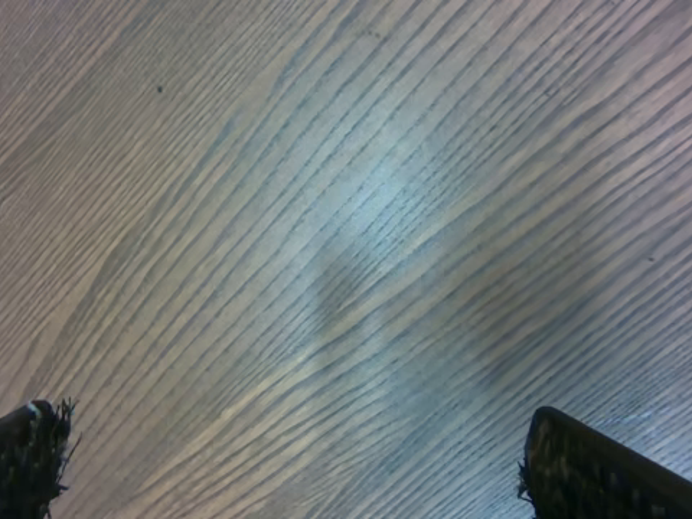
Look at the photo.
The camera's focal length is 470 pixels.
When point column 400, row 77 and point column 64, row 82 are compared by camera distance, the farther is point column 64, row 82.
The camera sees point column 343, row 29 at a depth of 24.7 cm.
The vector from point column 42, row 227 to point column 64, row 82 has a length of 9.4 cm.
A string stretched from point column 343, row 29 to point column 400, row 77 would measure 4.0 cm.
